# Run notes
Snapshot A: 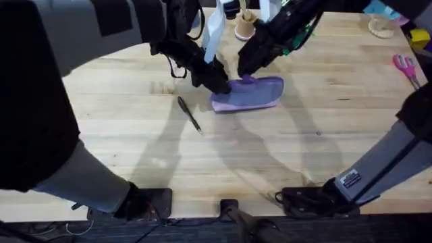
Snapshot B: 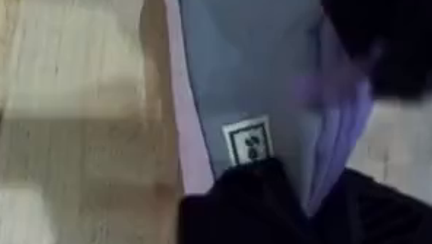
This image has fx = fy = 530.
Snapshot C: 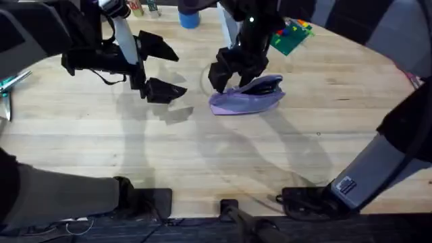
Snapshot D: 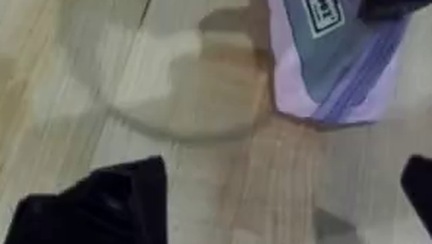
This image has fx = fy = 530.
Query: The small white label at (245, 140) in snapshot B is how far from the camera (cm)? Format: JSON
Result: {"answer_cm": 19.9}
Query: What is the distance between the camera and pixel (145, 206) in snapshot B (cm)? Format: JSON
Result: {"answer_cm": 26.3}
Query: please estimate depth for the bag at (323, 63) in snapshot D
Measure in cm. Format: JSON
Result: {"answer_cm": 30.1}
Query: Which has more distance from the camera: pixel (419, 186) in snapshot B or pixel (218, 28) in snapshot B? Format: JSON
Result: {"answer": "pixel (419, 186) in snapshot B"}
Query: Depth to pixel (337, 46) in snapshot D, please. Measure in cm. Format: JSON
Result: {"answer_cm": 29.4}
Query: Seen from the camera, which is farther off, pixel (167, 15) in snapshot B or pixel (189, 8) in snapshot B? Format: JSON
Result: {"answer": "pixel (167, 15) in snapshot B"}
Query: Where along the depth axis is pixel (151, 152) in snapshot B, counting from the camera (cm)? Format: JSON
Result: {"answer_cm": 26.8}
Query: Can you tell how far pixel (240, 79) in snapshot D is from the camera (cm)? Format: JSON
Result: {"answer_cm": 35.3}
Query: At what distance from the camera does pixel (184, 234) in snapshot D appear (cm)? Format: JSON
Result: {"answer_cm": 30.8}
